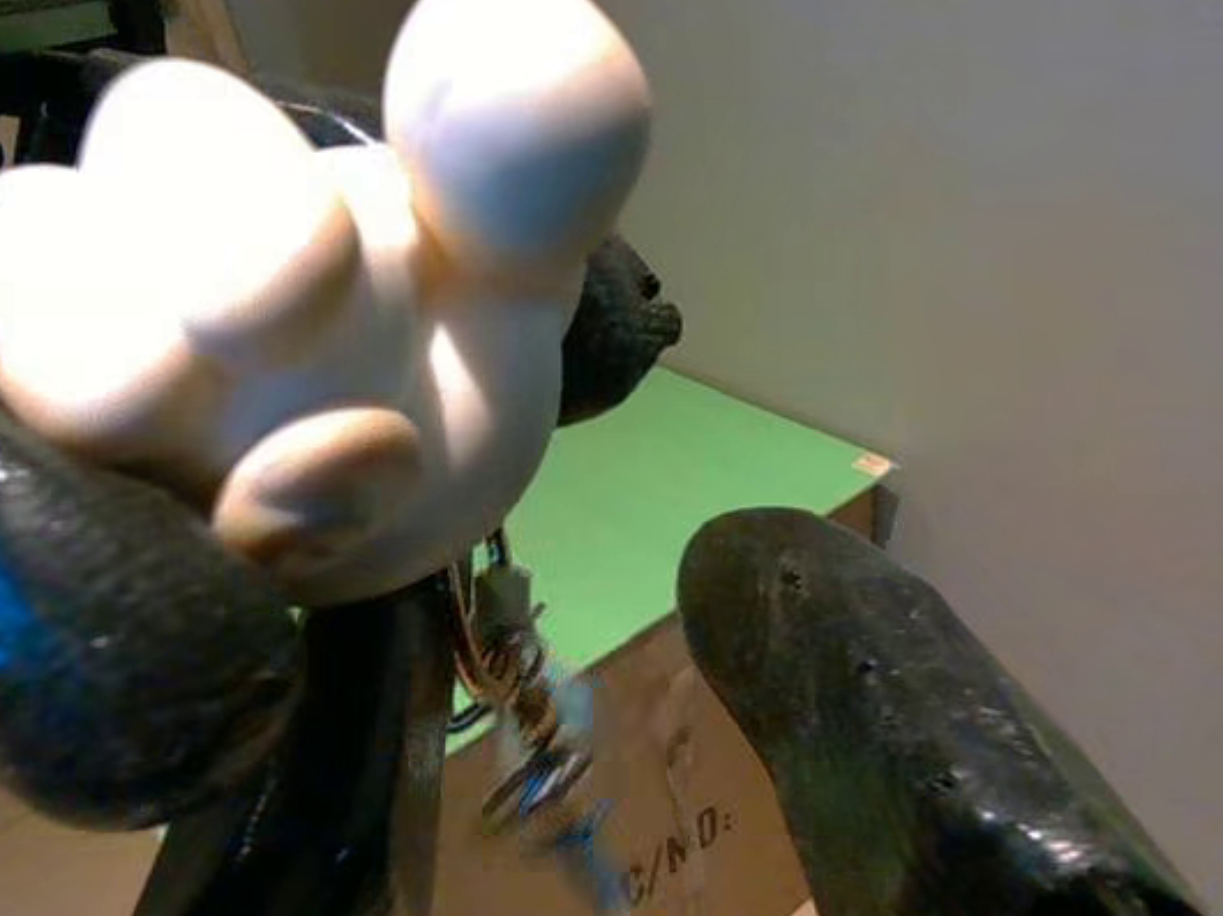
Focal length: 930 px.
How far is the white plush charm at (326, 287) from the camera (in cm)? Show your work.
Actual size ≈ 4.5 cm
Edges: (99, 460), (632, 55)
Apparent size = √((632 − 99)² + (460 − 55)²) = 669 px
Distance from the camera = focal length × actual size ÷ apparent size = 930 × 4.5 ÷ 669 = 6.3 cm
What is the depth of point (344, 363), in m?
0.063
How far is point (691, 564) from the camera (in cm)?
9.6
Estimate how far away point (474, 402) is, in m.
0.071
